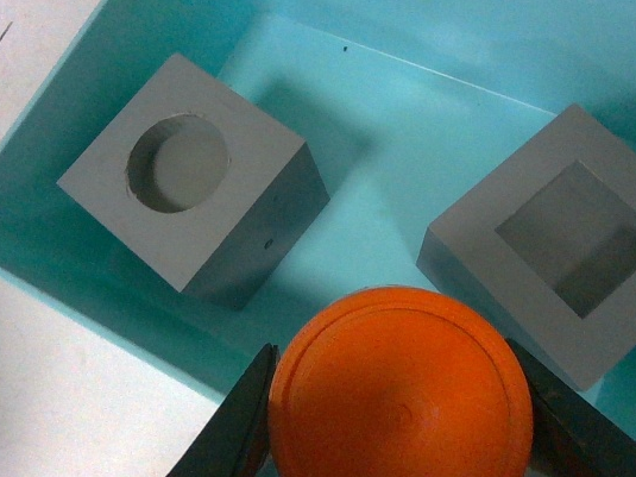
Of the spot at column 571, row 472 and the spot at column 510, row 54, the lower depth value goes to the spot at column 571, row 472.
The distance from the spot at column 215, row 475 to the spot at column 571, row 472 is 5 cm.
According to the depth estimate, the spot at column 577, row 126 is 21 cm from the camera.
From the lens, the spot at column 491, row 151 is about 29 cm away.
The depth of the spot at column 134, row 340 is 19 cm.
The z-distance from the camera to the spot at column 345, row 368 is 8 cm.
